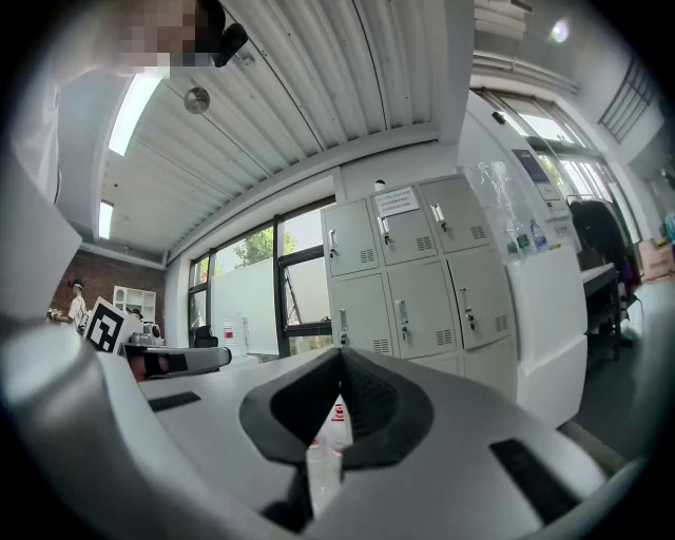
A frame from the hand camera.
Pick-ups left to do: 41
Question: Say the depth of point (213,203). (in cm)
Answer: 198 centimetres.

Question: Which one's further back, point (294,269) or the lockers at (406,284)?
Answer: Point (294,269).

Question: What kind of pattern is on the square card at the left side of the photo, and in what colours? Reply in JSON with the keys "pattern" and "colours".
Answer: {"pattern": "blocky fiducial marker", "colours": ["black", "white"]}

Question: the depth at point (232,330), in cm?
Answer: 134 centimetres.

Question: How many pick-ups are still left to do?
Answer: 41 pick-ups

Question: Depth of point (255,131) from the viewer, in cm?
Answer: 117 centimetres.

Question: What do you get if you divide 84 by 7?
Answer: Dividing 84 by 7 gives 12.

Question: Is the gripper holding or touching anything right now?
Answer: There is a clear plastic item with red markings, which looks like a bottle, between its jaws.

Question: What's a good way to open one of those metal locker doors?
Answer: Pull gently by its handle

